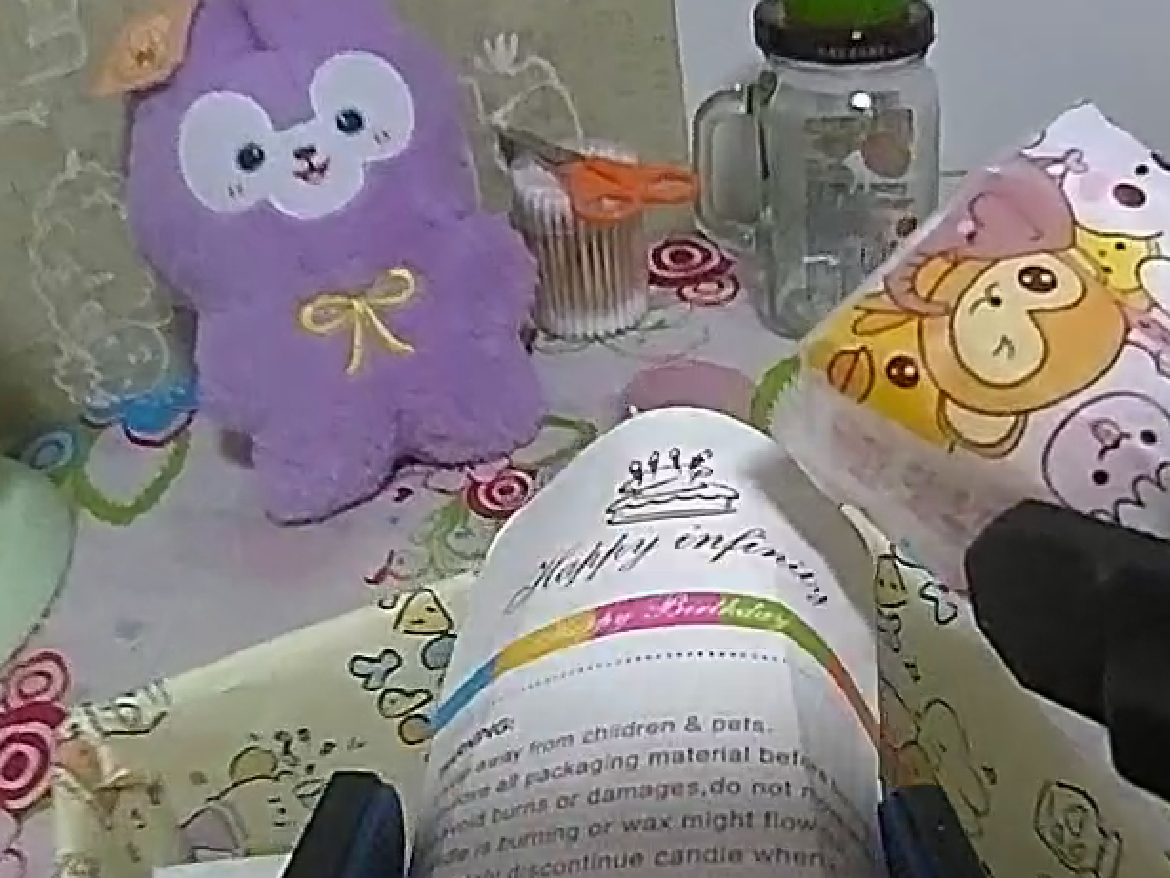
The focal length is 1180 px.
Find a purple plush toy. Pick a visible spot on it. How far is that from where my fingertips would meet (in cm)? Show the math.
Where the fingertips would meet: pixel (622, 807), depth ~ 13.1 cm
Purple plush toy: pixel (330, 256), depth ~ 41.3 cm
Ahead = object depth - fingertip depth = 41.3 - 13.1 = 28.2 cm
Right of the fingertips ~ -10.7 cm
Down from the fingertips ~ -12.5 cm
Straight-line distance = sqrt(ahead**2 + right**2 + down**2) = sqrt(28.2**2 + (-10.7)**2 + (-12.5)**2) = 32.6 cm
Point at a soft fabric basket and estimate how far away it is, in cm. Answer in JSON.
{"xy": [231, 751], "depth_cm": 26.0}
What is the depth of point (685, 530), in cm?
12.9
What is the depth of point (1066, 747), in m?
0.21
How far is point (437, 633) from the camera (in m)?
0.27
